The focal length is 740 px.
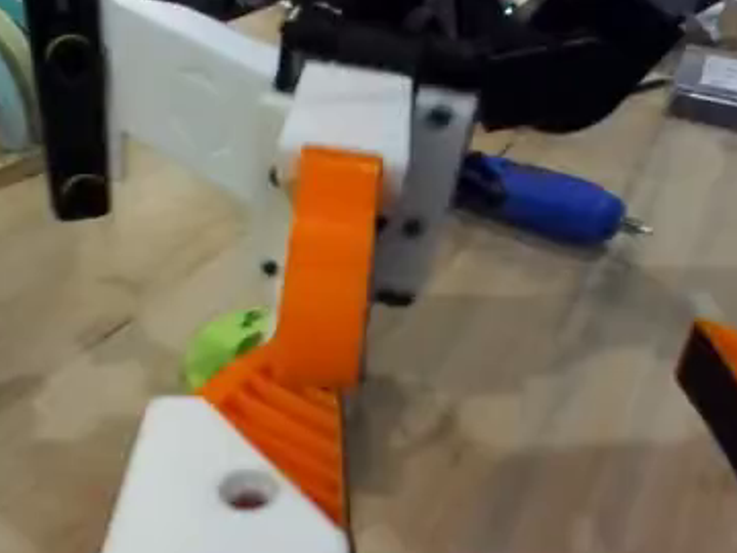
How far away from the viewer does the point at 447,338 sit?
1.510 feet

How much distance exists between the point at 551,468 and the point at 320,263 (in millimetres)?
259

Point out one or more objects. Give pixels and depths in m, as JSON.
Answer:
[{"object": "holder", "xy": [11, 166], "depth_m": 0.567}]

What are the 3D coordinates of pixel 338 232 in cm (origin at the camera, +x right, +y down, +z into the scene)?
(-0.7, -1.0, 17.0)

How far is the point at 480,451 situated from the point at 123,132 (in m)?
0.232

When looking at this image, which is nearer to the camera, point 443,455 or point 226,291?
point 443,455

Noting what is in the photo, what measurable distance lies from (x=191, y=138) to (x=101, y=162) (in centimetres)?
5.4

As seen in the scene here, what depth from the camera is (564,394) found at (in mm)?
429

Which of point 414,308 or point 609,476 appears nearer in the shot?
point 609,476

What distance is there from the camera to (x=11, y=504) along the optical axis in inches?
12.98

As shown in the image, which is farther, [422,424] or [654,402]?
[654,402]

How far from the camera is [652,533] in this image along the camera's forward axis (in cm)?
35.4

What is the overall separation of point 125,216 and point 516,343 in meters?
0.296

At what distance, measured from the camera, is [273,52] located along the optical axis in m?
0.267

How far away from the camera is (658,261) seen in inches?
22.14

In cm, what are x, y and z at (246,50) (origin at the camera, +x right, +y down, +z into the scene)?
(-4.3, -8.0, 26.6)

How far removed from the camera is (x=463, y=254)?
1.787 ft

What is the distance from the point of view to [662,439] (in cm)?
40.6
